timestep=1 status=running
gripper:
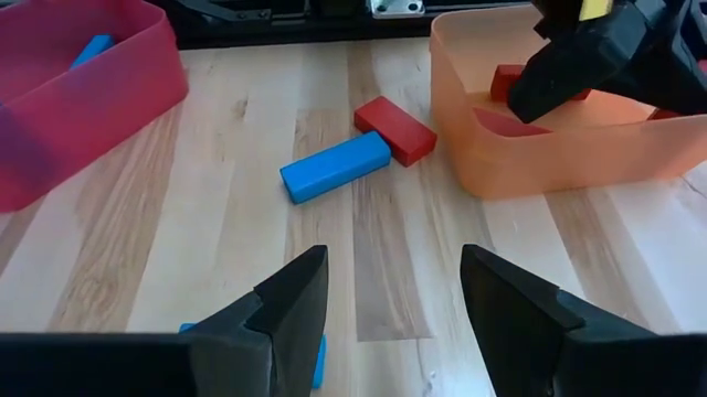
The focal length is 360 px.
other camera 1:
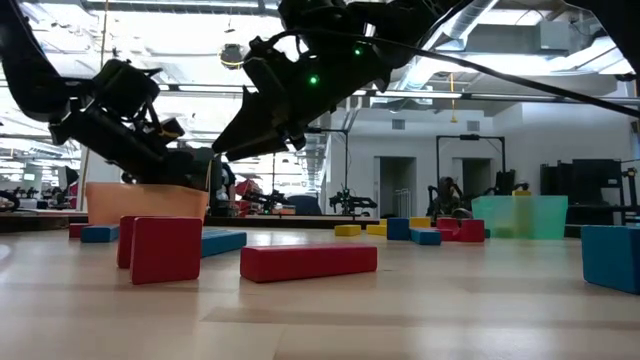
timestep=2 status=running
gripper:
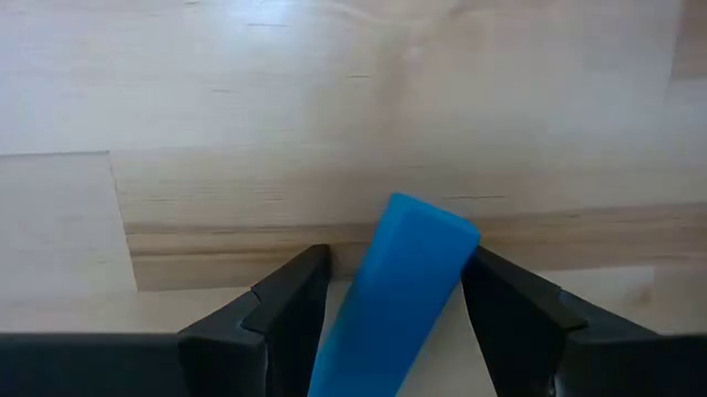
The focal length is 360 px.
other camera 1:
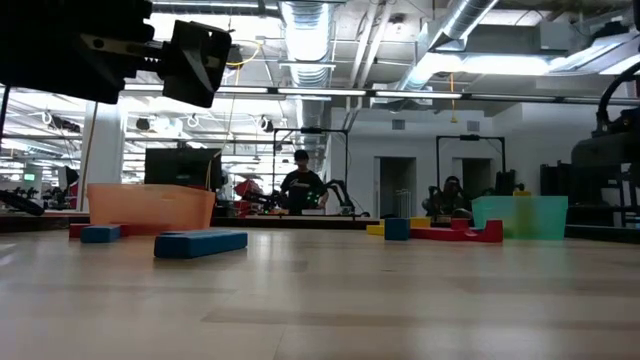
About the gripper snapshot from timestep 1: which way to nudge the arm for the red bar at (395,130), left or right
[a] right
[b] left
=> a
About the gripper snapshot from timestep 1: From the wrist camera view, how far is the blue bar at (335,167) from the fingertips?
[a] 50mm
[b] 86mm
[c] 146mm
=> c
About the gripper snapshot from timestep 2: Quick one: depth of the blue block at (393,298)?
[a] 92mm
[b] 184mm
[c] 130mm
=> a
